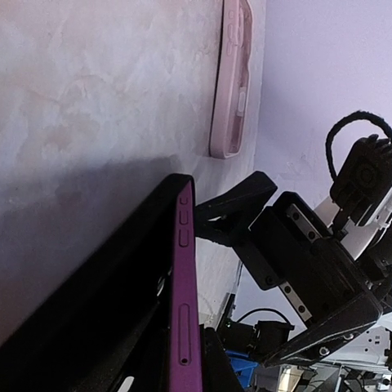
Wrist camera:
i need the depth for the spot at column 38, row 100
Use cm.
Approx. 6.1 cm.
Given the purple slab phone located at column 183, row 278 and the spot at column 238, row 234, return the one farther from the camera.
The spot at column 238, row 234.
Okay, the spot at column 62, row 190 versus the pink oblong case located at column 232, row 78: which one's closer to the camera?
The spot at column 62, row 190.
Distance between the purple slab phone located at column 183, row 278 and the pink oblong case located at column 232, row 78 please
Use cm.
Approx. 16.6 cm.
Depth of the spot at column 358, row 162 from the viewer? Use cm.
Approx. 15.6 cm.
